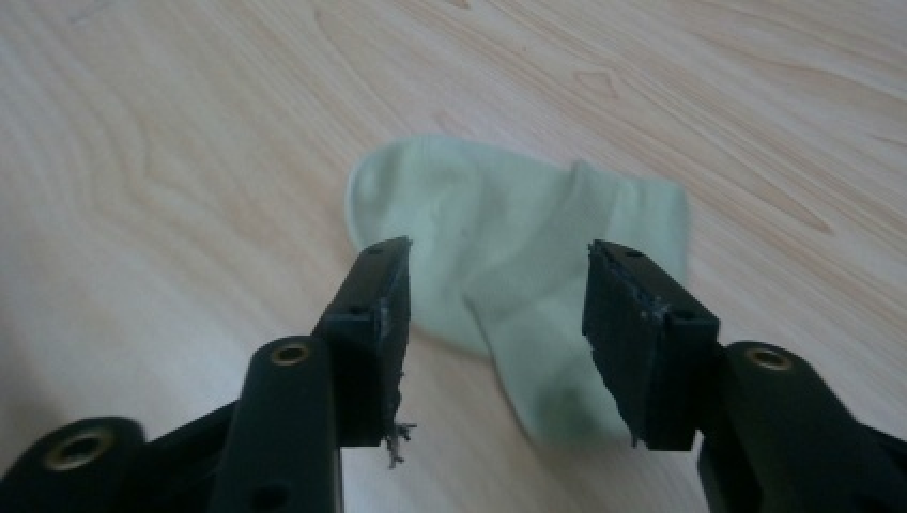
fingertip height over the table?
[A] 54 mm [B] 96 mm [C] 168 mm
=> A
